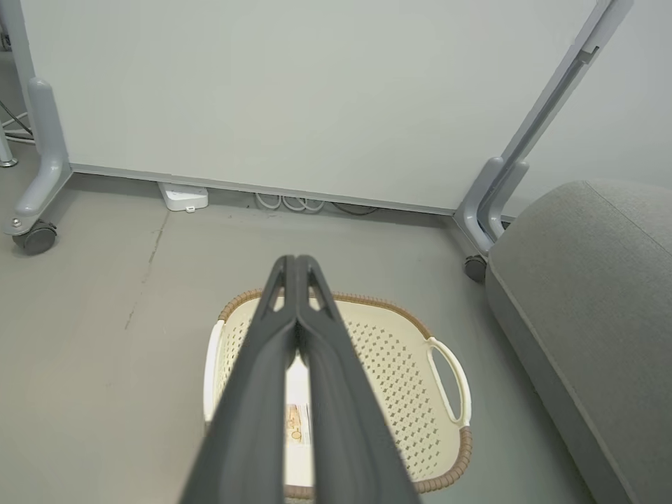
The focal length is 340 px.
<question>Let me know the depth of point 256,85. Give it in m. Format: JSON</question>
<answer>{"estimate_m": 0.613}</answer>
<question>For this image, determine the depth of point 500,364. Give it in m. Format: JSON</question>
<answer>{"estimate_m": 0.692}</answer>
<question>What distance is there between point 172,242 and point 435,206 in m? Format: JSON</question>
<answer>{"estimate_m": 0.642}</answer>
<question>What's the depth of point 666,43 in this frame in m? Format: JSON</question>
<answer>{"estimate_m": 0.701}</answer>
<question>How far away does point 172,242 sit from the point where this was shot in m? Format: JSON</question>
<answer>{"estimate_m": 0.675}</answer>
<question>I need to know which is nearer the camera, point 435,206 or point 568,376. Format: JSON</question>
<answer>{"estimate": "point 568,376"}</answer>
